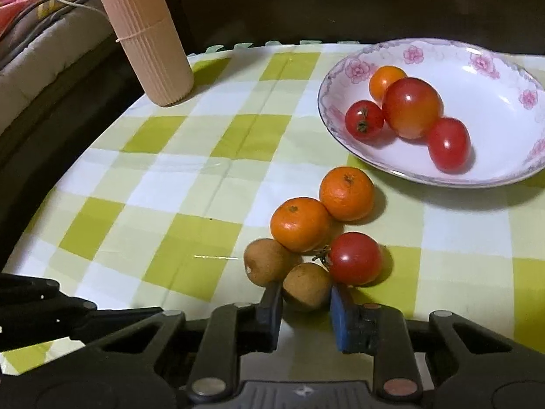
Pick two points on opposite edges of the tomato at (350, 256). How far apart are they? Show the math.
Physical span ~ 3.0 cm
Edge pixels: (333, 239), (374, 280)
Span in the image = sqrt((374 - 333)**2 + (280 - 239)**2) = 58 px
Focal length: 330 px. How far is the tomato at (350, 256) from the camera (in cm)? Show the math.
Depth = focal length * physical span / span in the image = 330 * 3.0 / 58 = 17.1 cm
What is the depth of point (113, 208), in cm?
24.0
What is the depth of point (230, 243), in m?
0.203
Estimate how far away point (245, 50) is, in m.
0.365
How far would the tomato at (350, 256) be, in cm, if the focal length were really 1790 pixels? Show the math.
Depth = focal length * physical span / span in the image = 1790 * 3.0 / 58 = 92.6 cm
